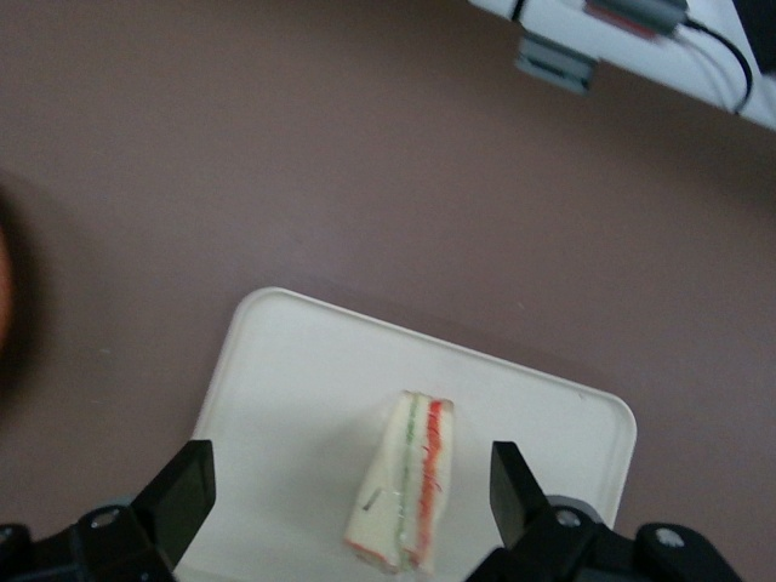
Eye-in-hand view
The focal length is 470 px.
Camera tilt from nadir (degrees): 8
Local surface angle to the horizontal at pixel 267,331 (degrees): 0
